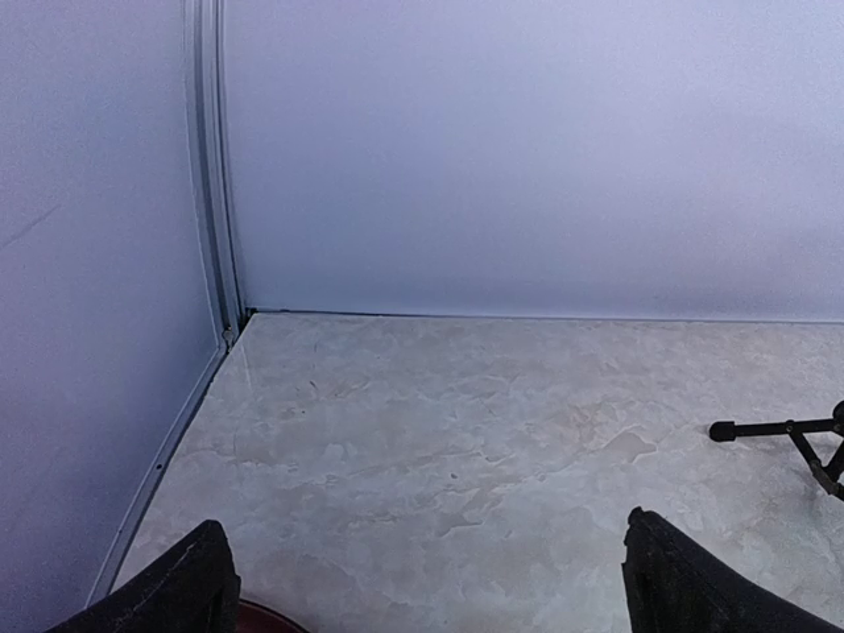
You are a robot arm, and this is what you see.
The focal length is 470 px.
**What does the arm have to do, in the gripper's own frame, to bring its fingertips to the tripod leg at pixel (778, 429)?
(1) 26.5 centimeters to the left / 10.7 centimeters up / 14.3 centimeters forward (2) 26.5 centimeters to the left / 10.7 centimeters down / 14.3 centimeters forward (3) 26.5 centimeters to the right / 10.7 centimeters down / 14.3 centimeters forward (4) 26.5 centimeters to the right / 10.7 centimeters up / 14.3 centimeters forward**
3

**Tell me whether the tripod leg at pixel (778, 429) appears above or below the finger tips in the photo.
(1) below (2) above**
2

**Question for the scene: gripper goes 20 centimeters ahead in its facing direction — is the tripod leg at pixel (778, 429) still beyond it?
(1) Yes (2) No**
2

